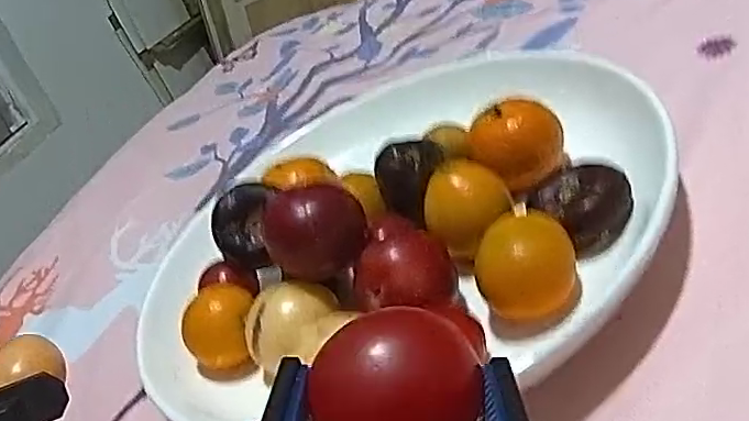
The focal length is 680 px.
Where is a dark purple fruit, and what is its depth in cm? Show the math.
Position in the image: (237, 219)
Edge pixels: (239, 263), (243, 182)
Size in the image = √((243 - 239)² + (263 - 182)²) = 81 px
Physical size ≈ 3.8 cm
Depth = focal length · physical size / size in the image = 680 · 3.8 / 81 = 31.9 cm
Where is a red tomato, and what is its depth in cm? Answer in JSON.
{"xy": [395, 388], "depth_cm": 11.3}
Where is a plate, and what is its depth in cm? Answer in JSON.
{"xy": [615, 120], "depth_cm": 29.6}
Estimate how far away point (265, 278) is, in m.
0.306
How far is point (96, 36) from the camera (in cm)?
154.2
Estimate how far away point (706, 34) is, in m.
0.374
